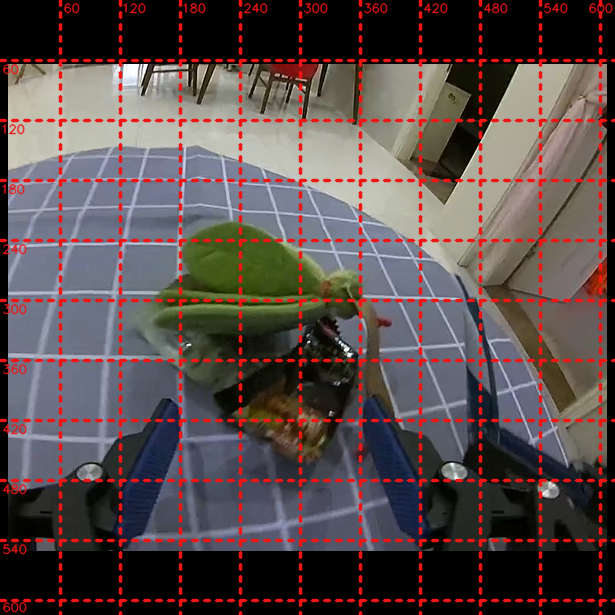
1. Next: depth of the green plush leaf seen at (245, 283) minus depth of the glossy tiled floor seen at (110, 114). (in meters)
-1.631 metres.
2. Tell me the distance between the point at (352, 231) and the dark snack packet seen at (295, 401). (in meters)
0.151 metres.
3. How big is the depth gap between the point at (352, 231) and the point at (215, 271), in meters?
0.104 metres.
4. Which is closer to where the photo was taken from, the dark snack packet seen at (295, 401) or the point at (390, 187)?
The dark snack packet seen at (295, 401).
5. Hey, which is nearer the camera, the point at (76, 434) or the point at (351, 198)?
The point at (76, 434).
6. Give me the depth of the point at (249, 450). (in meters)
0.120 metres.
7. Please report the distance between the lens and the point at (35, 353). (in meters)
0.114 metres.
